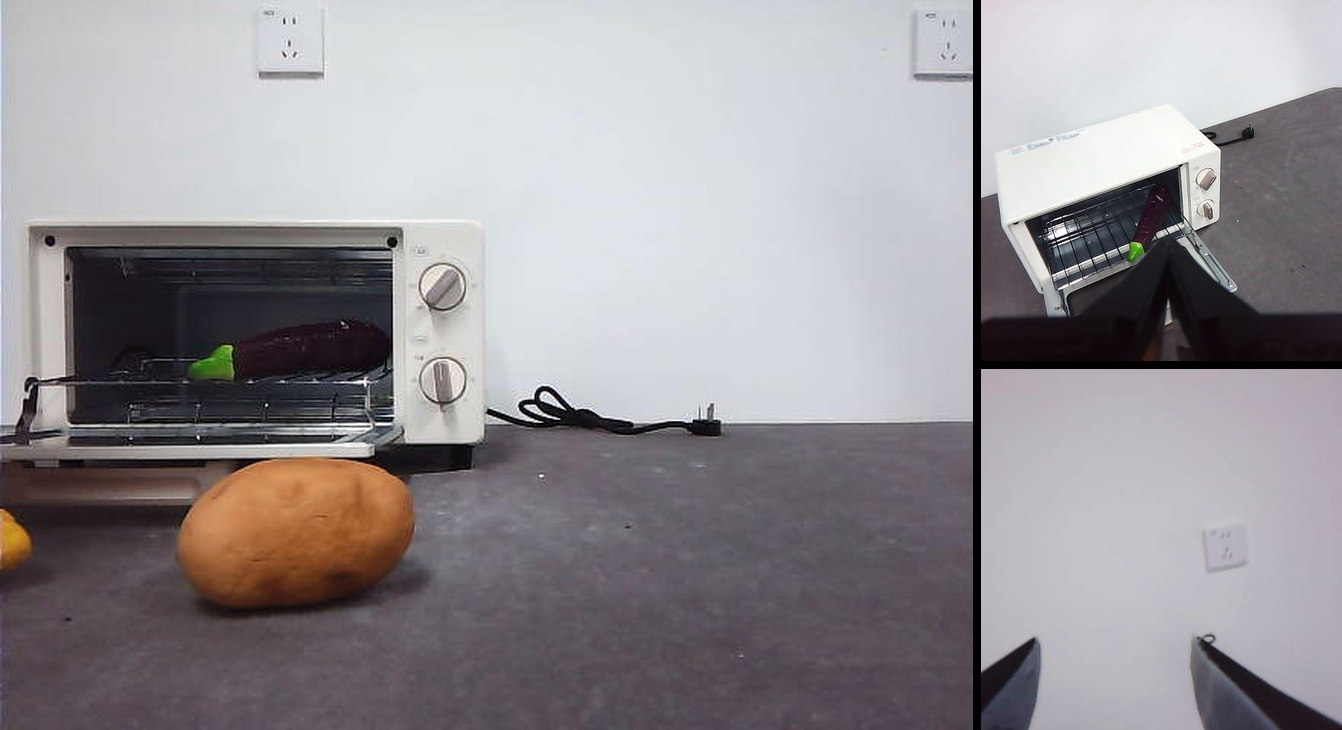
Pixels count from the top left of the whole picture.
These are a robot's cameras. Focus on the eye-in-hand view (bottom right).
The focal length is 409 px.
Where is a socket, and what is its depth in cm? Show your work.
Pixel: (1226, 547)
Edge pixels: (1203, 550), (1248, 544)
Size in the image = sqrt((1248 - 1203)^2 + (550 - 544)^2) = 45 px
Physical size: about 9.4 cm
Depth = focal length * physical size / size in the image = 409 * 9.4 / 45 = 85.4 cm
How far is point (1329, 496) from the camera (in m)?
0.859
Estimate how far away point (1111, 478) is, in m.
0.799
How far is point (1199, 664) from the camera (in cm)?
12.1
